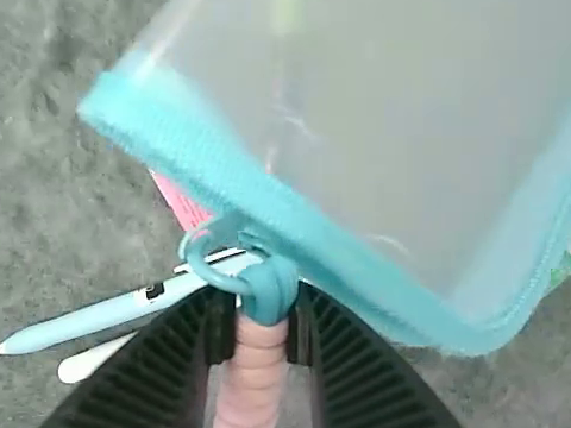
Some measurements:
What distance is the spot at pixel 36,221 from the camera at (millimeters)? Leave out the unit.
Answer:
224
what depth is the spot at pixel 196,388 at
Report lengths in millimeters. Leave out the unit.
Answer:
98
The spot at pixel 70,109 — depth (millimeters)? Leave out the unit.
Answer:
213
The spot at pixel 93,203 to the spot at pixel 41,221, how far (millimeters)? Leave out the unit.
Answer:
23
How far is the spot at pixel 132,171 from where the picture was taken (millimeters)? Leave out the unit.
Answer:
220
